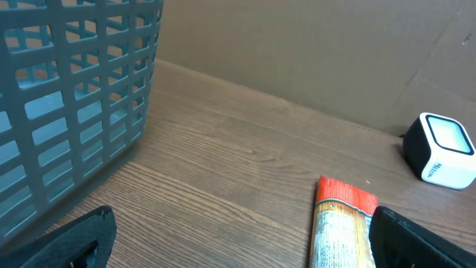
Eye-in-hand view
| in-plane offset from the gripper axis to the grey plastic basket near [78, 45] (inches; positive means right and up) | (-4.5, 2.1) |
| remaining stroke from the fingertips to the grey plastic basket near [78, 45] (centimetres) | 11.0 |
